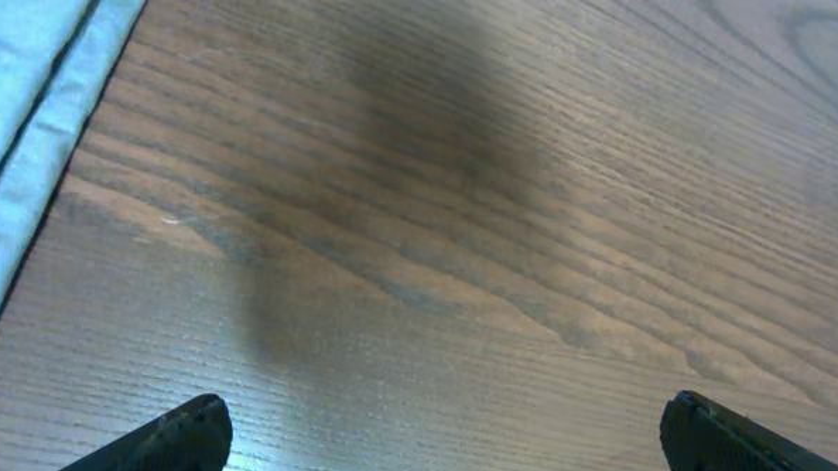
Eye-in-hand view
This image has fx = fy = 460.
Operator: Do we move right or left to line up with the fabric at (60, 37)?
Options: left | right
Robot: left
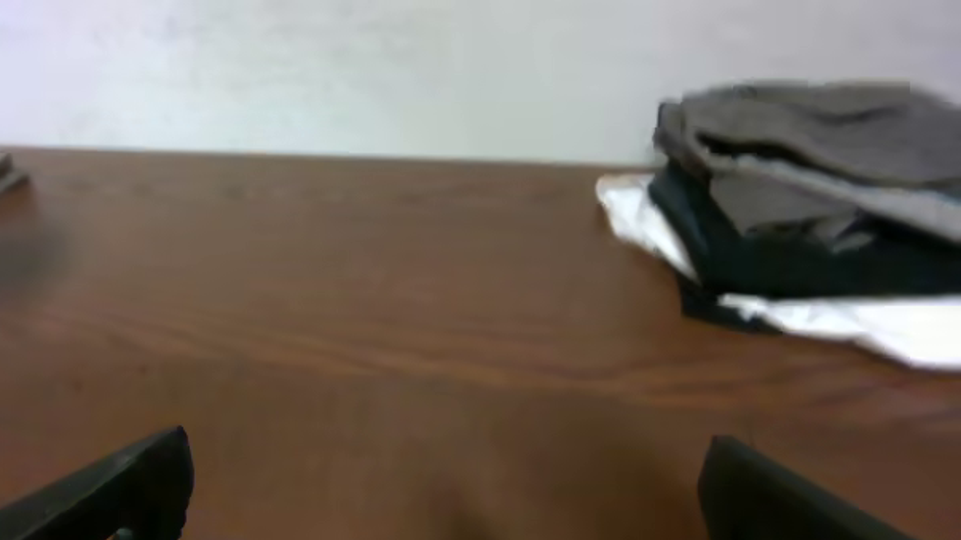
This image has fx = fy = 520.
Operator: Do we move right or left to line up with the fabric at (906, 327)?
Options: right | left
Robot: right
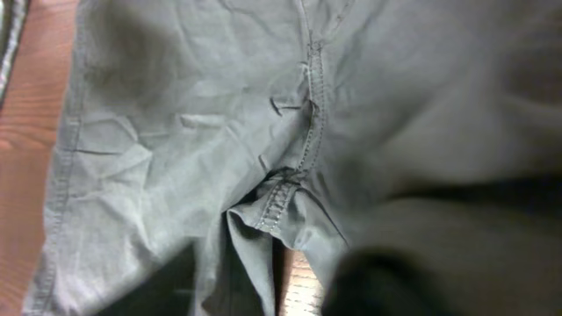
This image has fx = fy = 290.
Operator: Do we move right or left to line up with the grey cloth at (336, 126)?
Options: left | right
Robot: right
